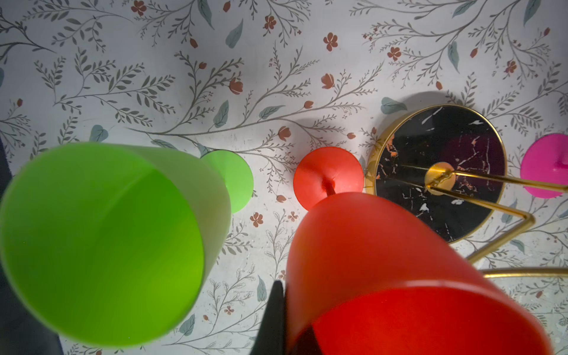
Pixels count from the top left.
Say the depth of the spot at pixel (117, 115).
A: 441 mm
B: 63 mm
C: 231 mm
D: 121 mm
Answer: C
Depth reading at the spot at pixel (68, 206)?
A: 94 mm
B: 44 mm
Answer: A
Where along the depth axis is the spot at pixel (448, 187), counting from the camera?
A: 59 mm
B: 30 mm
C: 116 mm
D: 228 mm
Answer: D
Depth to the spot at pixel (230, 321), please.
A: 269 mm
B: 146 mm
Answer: A
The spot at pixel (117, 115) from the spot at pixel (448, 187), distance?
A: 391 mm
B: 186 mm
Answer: A
